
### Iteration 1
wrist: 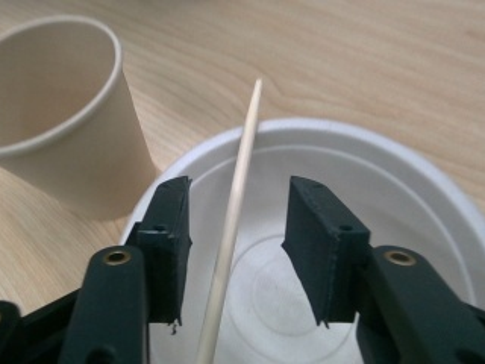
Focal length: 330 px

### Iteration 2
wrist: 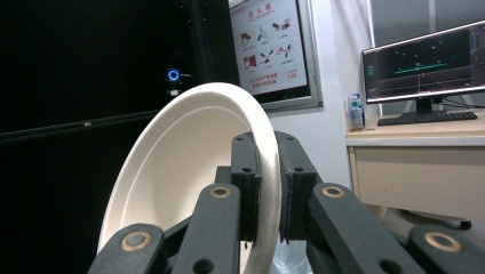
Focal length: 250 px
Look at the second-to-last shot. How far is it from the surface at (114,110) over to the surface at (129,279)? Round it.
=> 8 cm
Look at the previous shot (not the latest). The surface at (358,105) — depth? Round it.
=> 21 cm
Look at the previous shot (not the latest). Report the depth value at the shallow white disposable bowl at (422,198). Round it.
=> 13 cm
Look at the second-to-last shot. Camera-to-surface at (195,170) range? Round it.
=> 14 cm
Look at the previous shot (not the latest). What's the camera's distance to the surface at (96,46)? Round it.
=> 14 cm
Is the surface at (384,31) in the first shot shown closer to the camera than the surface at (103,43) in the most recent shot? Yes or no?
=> Yes
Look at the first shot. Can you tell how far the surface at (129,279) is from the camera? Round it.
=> 6 cm
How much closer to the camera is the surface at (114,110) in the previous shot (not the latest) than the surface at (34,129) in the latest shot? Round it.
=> 90 cm
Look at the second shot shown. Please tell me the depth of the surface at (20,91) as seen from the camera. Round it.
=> 100 cm
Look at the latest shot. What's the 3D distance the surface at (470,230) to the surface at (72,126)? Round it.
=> 227 cm
